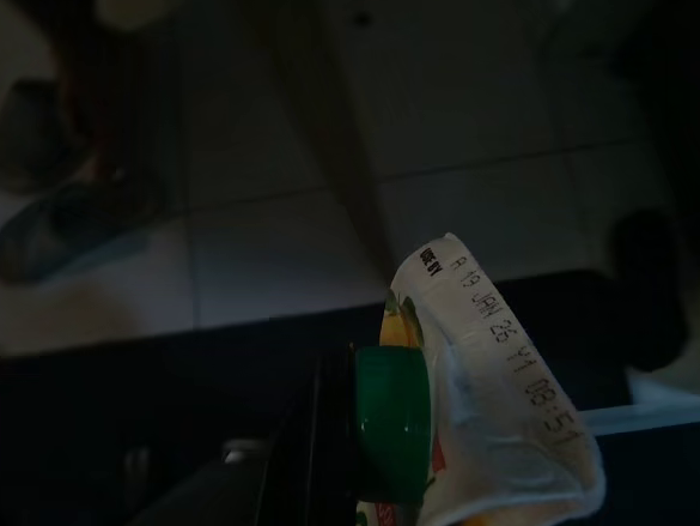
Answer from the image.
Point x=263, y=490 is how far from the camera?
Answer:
It's roughly 7.1cm from the lens.
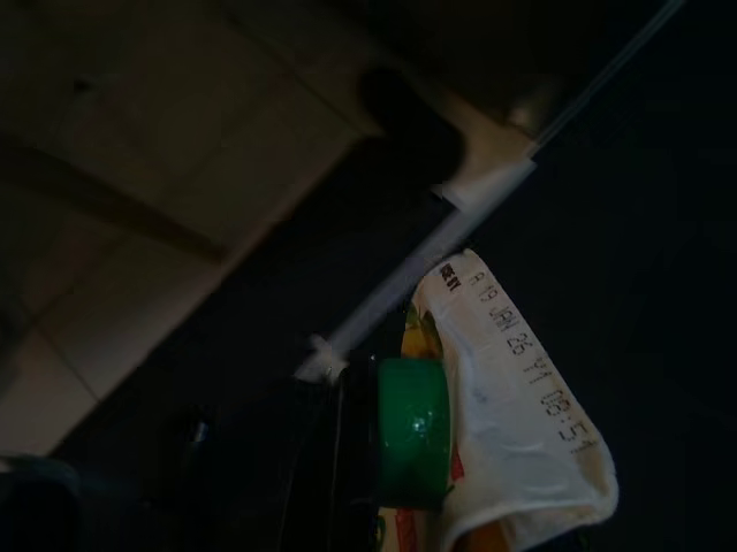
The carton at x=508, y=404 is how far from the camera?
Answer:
It's roughly 7.5cm from the lens.
